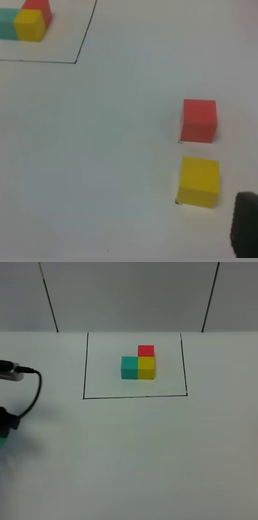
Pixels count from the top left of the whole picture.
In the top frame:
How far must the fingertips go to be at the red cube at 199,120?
That's about 12.3 in.
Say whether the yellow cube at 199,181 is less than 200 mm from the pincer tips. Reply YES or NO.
NO
